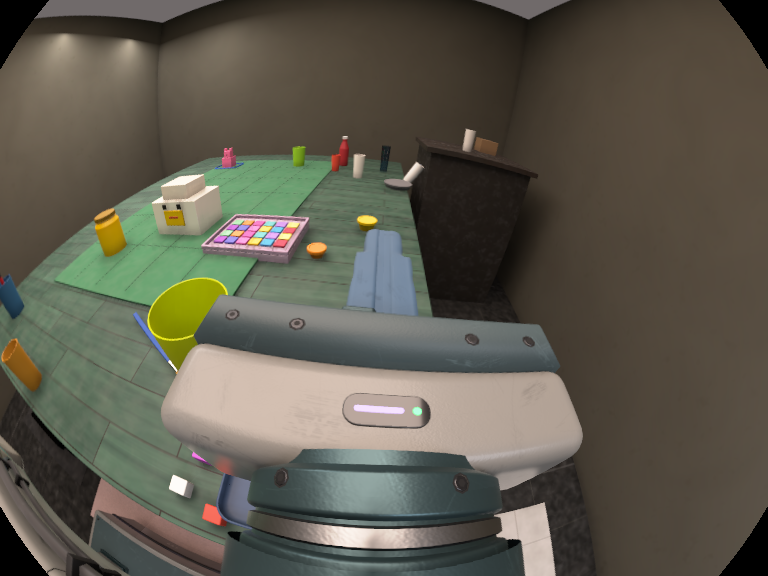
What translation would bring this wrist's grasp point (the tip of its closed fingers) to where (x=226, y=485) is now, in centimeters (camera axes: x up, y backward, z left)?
(-23.4, -2.9, 16.5)

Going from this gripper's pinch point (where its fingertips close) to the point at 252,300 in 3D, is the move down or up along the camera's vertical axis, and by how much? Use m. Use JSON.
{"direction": "down", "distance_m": 0.031}

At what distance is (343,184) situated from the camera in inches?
49.43

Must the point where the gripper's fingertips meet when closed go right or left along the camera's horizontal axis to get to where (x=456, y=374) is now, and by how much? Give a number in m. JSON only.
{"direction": "right", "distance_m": 0.020}

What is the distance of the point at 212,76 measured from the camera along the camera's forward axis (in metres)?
1.567

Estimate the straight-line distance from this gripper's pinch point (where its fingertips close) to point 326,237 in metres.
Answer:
0.659

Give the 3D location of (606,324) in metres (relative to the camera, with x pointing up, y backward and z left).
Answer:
(-0.169, -0.921, -1.028)

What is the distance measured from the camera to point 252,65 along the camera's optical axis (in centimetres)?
157.1

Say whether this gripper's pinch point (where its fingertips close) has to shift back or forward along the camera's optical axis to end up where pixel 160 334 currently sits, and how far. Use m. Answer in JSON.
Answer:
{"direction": "forward", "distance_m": 0.072}

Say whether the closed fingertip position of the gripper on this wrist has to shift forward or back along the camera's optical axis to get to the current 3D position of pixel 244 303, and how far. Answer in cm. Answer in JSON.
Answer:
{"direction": "back", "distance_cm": 8.8}

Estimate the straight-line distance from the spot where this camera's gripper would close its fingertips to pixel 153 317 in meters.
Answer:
0.278

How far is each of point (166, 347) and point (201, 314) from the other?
105 millimetres

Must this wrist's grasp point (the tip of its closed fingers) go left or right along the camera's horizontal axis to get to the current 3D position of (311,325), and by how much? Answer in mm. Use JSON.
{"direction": "left", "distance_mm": 19}

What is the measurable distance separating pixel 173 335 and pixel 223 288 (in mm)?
106

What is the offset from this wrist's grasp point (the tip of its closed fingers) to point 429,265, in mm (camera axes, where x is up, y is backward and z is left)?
(115, -1495, -288)

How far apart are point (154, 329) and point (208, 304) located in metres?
0.089

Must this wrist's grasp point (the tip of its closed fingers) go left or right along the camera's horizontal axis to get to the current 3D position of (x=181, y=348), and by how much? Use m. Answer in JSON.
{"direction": "left", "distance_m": 0.202}

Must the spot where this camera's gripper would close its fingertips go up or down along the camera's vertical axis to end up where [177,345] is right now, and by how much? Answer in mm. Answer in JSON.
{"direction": "down", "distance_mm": 84}

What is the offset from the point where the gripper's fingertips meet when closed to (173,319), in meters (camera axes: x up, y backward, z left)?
(-0.067, -0.104, 0.270)

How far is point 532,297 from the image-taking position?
1598mm
